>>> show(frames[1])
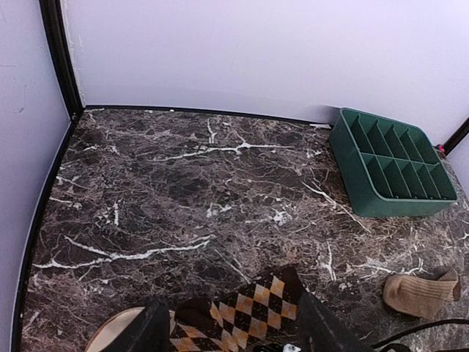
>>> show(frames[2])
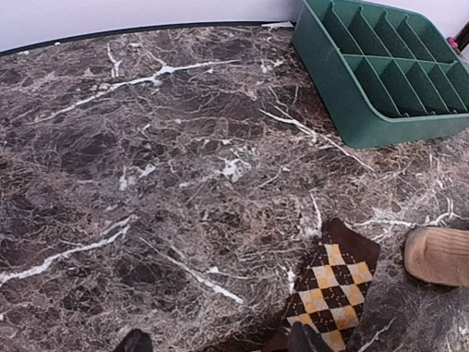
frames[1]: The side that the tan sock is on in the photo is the right.
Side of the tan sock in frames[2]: right.
